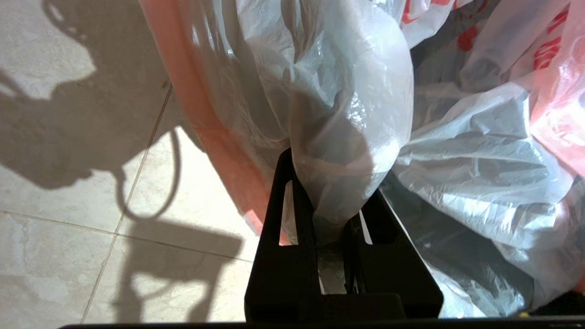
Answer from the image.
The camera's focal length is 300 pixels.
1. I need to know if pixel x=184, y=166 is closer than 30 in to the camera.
Yes
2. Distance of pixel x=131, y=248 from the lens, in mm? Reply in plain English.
The depth of pixel x=131, y=248 is 384 mm.
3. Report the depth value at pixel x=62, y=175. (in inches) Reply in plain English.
In camera coordinates, pixel x=62, y=175 has a depth of 13.3 in.
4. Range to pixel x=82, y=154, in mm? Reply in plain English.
In this image, the depth of pixel x=82, y=154 is roughly 339 mm.
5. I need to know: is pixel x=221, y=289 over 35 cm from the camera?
Yes
